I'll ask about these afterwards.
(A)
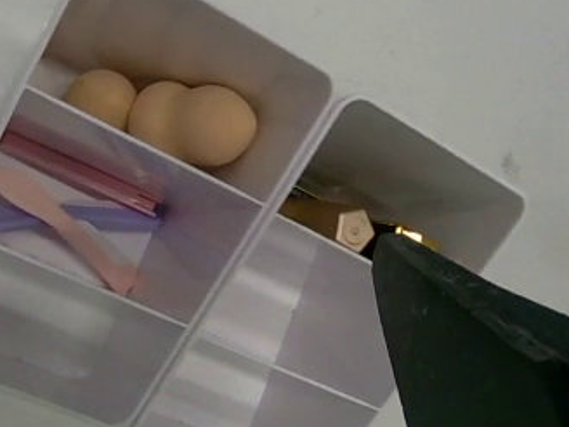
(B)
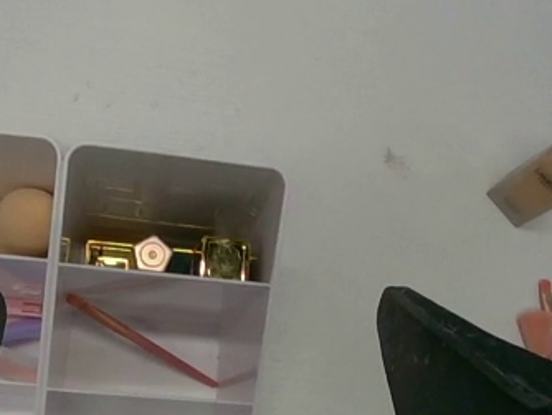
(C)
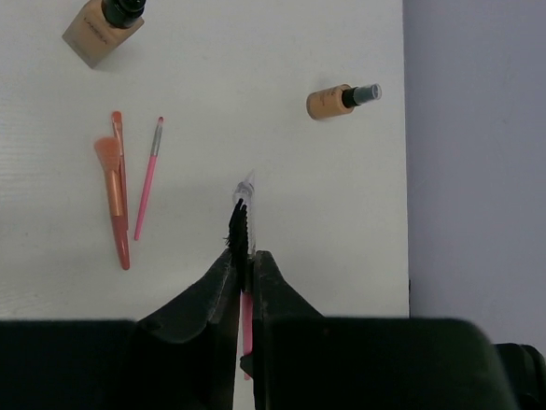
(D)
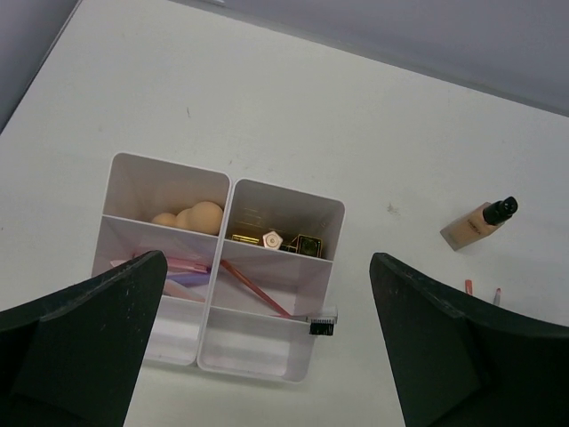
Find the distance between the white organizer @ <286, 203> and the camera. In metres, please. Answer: 0.305 metres
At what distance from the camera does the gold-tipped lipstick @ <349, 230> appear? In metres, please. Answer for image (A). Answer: 0.272 metres
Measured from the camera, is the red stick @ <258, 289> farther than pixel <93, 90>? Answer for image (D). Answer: no
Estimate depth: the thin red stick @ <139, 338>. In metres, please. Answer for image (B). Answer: 0.342 metres
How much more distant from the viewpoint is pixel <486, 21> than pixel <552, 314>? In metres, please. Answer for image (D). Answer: 0.074 metres
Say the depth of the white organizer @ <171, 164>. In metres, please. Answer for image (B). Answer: 0.276 metres
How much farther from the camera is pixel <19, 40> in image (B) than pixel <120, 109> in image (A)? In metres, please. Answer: 0.142 metres
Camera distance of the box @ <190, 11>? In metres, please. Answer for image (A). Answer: 0.221 metres
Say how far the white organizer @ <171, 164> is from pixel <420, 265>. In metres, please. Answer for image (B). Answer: 0.212 metres
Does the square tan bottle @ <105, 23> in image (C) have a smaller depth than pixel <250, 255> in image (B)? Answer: yes
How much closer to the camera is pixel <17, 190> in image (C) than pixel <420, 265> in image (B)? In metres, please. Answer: 0.160 metres
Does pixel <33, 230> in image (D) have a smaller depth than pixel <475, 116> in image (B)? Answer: yes
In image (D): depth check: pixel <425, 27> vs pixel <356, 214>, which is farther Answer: pixel <425, 27>
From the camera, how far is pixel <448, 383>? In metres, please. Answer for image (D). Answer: 0.082 metres
